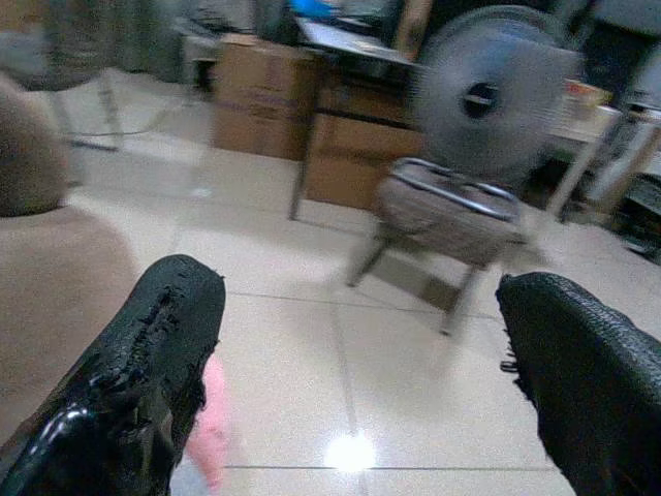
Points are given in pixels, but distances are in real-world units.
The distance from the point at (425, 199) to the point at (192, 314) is 1.167 m.
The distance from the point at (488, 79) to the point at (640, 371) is 1.200 m.
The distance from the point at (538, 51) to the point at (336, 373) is 0.985 m.
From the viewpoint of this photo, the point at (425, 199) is 1.199 m away.
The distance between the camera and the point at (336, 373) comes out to 1.144 m.
